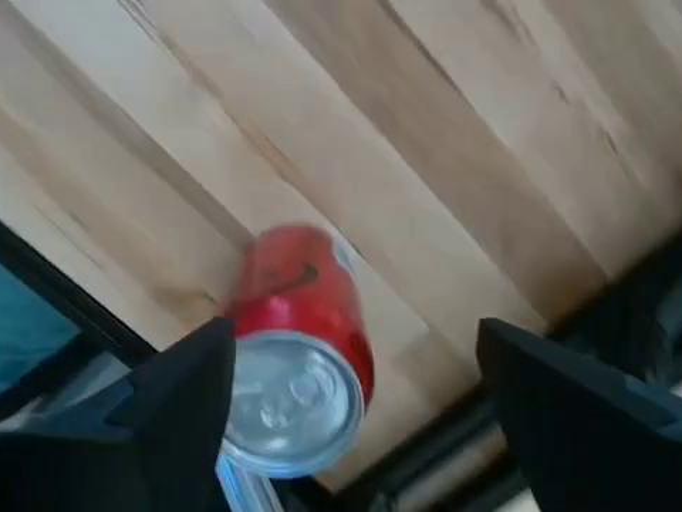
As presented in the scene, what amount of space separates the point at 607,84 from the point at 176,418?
25.8 centimetres

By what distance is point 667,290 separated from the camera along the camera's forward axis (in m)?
0.25

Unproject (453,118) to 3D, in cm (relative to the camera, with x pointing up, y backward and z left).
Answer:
(7.1, -24.1, -5.9)

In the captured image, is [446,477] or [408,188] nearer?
[408,188]

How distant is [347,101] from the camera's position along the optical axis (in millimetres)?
238

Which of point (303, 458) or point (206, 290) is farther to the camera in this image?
point (206, 290)

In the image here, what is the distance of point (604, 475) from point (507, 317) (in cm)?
21.7

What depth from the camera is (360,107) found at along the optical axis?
0.24 meters

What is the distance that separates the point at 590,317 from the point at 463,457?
0.373ft

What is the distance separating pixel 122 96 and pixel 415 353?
21.9cm

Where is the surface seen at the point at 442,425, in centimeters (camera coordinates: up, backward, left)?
(-10.7, -29.3, -6.4)

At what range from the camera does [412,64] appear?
23.3cm

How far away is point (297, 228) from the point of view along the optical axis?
0.826 ft

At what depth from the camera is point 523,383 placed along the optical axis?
0.09m

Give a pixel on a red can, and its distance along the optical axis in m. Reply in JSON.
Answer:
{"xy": [293, 373], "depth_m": 0.147}

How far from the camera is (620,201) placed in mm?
256

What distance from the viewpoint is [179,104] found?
9.32 inches

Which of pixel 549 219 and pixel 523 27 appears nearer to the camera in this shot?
pixel 523 27
